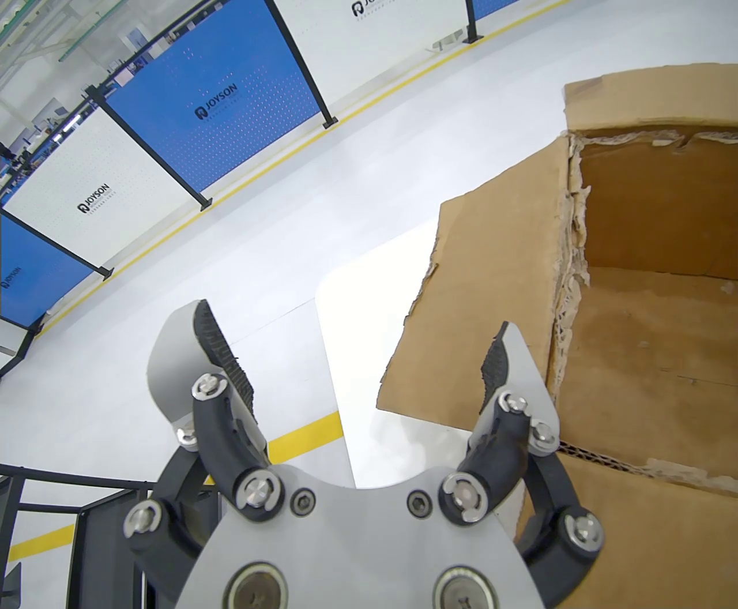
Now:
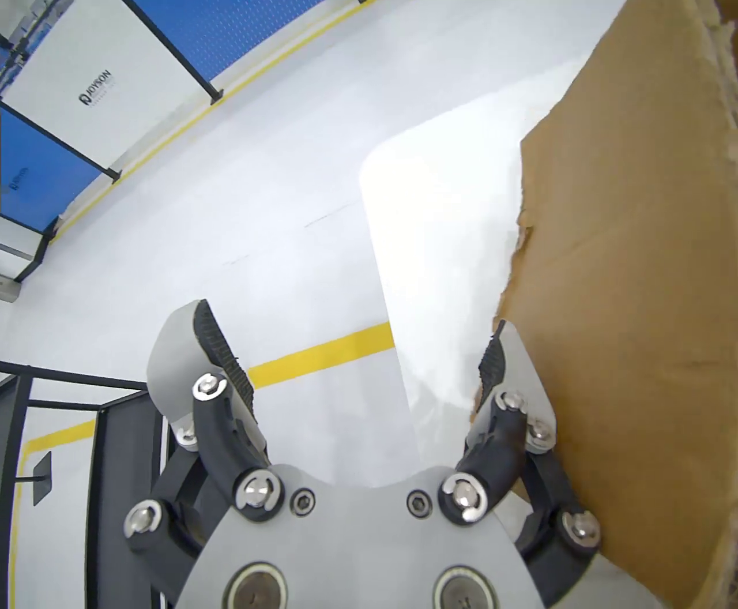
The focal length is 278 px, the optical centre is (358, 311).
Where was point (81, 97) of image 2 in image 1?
[79, 206]
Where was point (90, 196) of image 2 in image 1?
[80, 293]
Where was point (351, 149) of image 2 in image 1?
[323, 245]
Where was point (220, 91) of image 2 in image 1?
[209, 199]
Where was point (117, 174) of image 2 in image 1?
[109, 272]
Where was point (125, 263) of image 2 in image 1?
[110, 356]
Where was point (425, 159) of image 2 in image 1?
[358, 283]
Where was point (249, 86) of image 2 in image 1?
[234, 195]
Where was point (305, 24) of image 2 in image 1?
[281, 146]
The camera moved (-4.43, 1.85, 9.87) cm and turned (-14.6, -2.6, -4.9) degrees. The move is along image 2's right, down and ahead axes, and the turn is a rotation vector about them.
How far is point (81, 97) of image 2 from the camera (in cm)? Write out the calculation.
In image 1: (79, 206)
Lens distortion: too large to triangulate
Depth by eye ≈ 200.8 cm
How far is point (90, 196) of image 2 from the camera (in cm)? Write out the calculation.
In image 1: (80, 293)
Lens distortion: too large to triangulate
Depth by eye ≈ 269.2 cm
